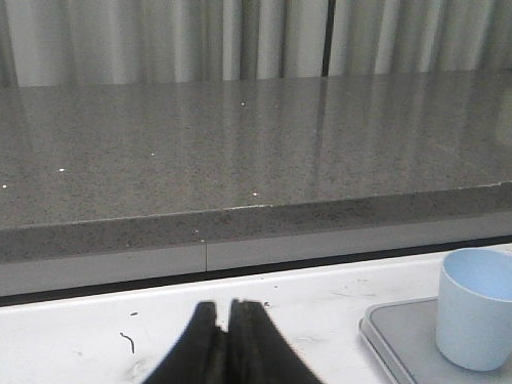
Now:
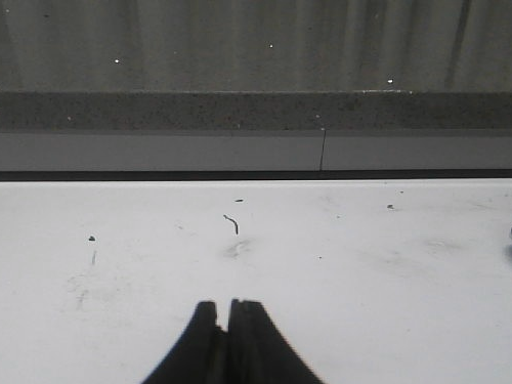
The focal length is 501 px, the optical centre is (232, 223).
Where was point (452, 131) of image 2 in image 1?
[310, 231]
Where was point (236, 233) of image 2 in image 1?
[132, 353]
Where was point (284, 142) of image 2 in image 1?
[170, 254]
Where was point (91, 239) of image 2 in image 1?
out of view
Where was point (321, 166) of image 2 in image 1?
[206, 268]
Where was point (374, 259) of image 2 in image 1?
hidden
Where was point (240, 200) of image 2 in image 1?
[134, 313]
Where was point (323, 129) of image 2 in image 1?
[203, 240]
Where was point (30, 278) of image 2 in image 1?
out of view
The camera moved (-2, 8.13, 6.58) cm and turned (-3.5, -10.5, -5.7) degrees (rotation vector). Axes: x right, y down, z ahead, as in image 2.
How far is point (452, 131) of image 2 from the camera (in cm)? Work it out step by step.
Same point in image 1: (310, 231)
Lens distortion: small
With the camera's turn undone = (310, 231) rotated by (3.5, 10.5, 5.7) degrees = (408, 213)
Disparity in y = 213 - 131 = 82 px
Pixels from centre = 213 - 223 = -10 px
Depth = (focal length * move down - pixels from centre * move ahead) / disparity = (501 * 8.13 - (-10) * 6.58) / 82 = (4073.13 - (-65.8)) / 82 = 4138.93 / 82 = 50.5 cm
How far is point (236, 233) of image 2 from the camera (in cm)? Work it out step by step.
Same point in image 1: (132, 353)
Lens distortion: small
With the camera's turn undone = (132, 353) rotated by (3.5, 10.5, 5.7) degrees = (215, 313)
Disparity in y = 313 - 233 = 80 px
Pixels from centre = 313 - 223 = 90 px
Depth = (focal length * move down - pixels from centre * move ahead) / disparity = (501 * 8.13 - 90 * 6.58) / 80 = (4073.13 - 592.2) / 80 = 3480.93 / 80 = 43.5 cm
